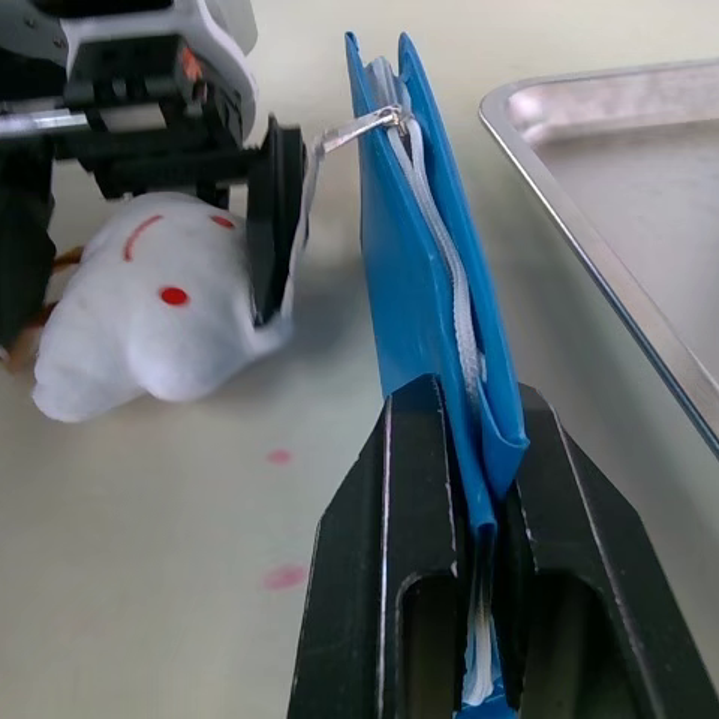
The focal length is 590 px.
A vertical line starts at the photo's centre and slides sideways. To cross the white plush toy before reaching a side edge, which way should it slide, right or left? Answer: Left
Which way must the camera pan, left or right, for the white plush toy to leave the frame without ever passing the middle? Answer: Right
